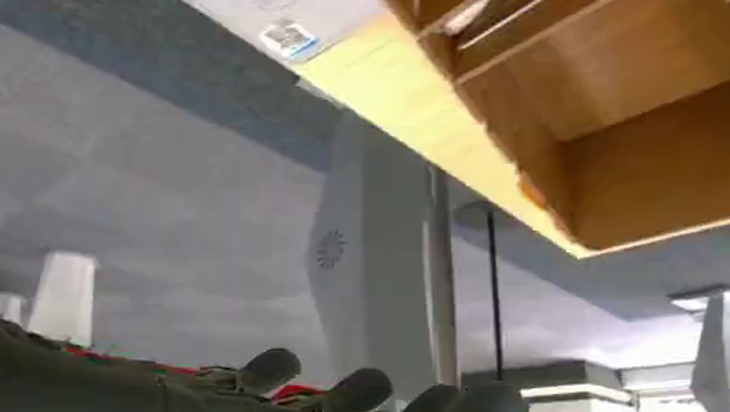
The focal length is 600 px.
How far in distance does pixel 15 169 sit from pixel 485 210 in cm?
173.8

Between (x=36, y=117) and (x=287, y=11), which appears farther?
(x=36, y=117)

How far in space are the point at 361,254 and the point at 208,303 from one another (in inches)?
101.55

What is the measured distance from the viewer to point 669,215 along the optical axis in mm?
263

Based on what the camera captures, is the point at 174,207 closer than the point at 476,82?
No

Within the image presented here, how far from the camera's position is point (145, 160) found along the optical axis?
78.82 inches

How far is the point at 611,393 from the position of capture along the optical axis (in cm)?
514.3

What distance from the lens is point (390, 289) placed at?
128.0 cm

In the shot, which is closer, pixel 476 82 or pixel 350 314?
pixel 476 82

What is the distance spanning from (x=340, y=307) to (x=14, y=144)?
4.329 feet

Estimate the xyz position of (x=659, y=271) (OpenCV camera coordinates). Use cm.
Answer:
(148.0, 33.2, 303.9)

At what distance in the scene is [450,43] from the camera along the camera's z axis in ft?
0.81

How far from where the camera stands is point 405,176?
1.43 meters

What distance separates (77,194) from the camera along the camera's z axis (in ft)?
7.35

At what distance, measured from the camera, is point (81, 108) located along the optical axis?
5.644ft

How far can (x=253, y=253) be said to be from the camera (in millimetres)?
2823

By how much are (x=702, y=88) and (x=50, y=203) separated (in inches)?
97.01

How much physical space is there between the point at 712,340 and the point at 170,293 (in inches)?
120.91

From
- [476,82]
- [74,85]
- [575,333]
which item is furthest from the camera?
[575,333]

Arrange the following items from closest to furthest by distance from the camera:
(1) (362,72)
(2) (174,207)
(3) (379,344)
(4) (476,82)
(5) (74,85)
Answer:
1. (4) (476,82)
2. (1) (362,72)
3. (3) (379,344)
4. (5) (74,85)
5. (2) (174,207)

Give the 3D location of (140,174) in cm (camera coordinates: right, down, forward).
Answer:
(-78.3, -11.0, 208.4)

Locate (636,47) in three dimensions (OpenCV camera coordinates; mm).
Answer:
(114, -66, 263)

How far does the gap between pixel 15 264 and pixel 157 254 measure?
0.82 metres
